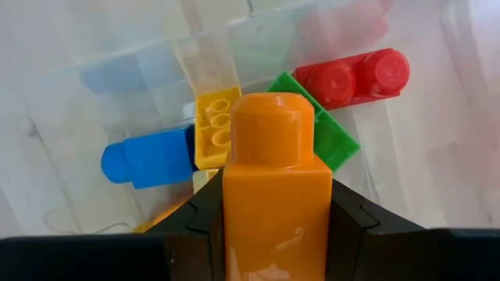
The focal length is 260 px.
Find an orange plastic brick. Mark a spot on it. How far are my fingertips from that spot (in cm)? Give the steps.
Where the fingertips would meet: pixel (273, 183), depth ≈ 10.9 cm
Orange plastic brick: pixel (276, 178), depth ≈ 7.1 cm
Ahead = object depth - fingertip depth = 7.1 - 10.9 = -3.8 cm
Right of the fingertips ≈ -0.3 cm
Down from the fingertips ≈ -0.8 cm
Distance = √(ahead² + right² + down²) = √((-3.8)² + (-0.3)² + (-0.8)²) = 3.9 cm
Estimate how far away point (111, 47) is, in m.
0.176
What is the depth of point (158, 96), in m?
0.181
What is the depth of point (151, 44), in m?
0.176
